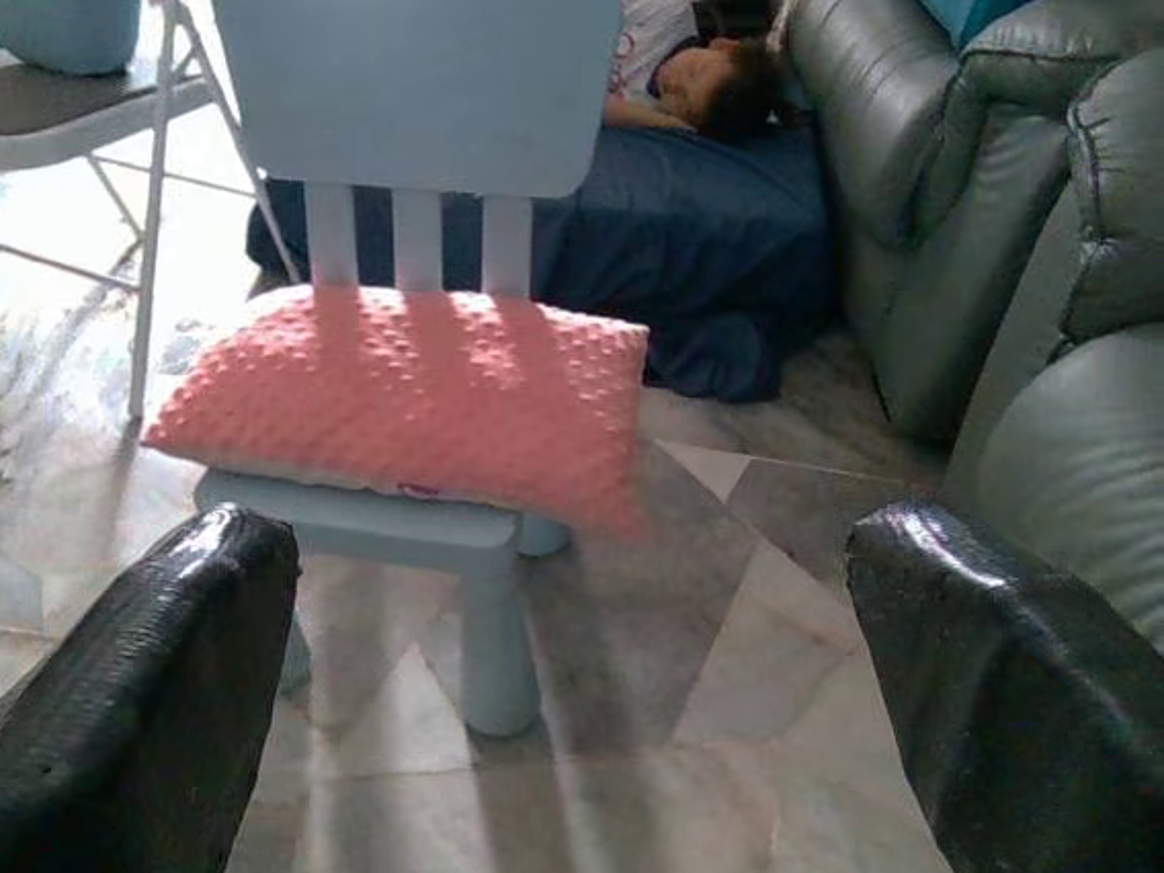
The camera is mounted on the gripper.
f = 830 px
| real length of the pillow at [476, 398] | 0.381 m |
